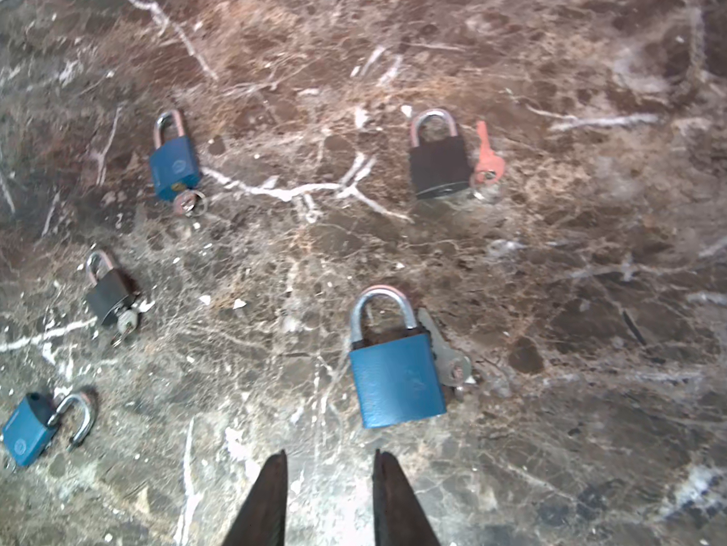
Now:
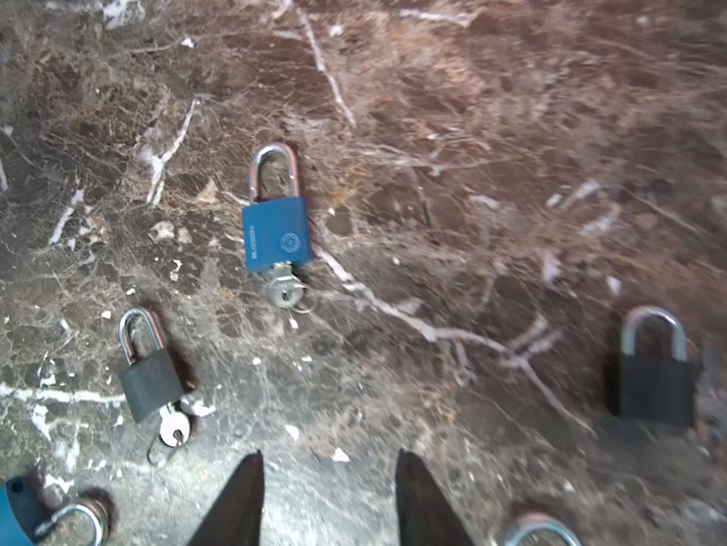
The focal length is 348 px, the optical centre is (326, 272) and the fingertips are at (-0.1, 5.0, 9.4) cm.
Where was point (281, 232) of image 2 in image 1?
[172, 161]
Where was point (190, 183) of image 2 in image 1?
[121, 161]
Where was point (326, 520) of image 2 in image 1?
[235, 352]
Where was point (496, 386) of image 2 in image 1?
[336, 214]
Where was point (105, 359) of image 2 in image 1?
[82, 297]
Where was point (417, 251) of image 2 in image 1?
[269, 144]
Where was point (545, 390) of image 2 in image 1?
[371, 203]
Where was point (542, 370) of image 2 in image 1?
[367, 190]
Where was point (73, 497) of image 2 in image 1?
[71, 394]
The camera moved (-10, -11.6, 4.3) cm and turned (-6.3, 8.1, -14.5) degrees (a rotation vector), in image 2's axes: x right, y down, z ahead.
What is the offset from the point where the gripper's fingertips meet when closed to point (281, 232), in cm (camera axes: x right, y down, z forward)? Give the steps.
Match in image 1: (172, 161)
Lens distortion: small
Corrected for the turn = (172, 161) rotated by (6.3, -8.1, 14.5) degrees = (143, 60)
Disparity in y = 60 - 232 = -172 px
Pixels from centre = 60 - 272 = -212 px
Depth = (focal length * move down - pixels from centre * move ahead) / disparity = (348 * (-11.6) - (-212) * 4.3) / (-172) = (-4036.8 - (-911.6)) / (-172) = -3125.2 / (-172) = 18.2 cm
Right of the camera = (x - centre x) * depth / focal length = (281 - 326) * 18.2 / 348 = -2.4 cm
Down from the camera = (y - centre y) * depth / focal length = (232 - 272) * 18.2 / 348 = -2.1 cm
From the fingertips = (right, down, depth) - fingertips = (-2.4, -2.1, 18.2) - (-0.1, 5.0, 9.4) = (-2.3, -7.1, 8.8) cm
Between the fingers? no
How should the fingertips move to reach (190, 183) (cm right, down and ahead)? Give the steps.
Match in image 1: (121, 161)
Lens distortion: small
Corrected for the turn = (121, 161) rotated by (6.3, -8.1, 14.5) degrees = (81, 41)
Disparity in y = 41 - 183 = -142 px
Pixels from centre = 41 - 272 = -231 px
Depth = (focal length * move down - pixels from centre * move ahead) / disparity = (348 * (-11.6) - (-231) * 4.3) / (-142) = (-4036.8 - (-993.3)) / (-142) = -3043.5 / (-142) = 21.4 cm
Right of the camera ~ -8.4 cm
Down from the camera ~ -5.2 cm
From the fingertips = (right, down, depth) - fingertips = (-8.4, -5.2, 21.4) - (-0.1, 5.0, 9.4) = (-8.3, -10.2, 12.0) cm
Between the fingers? no
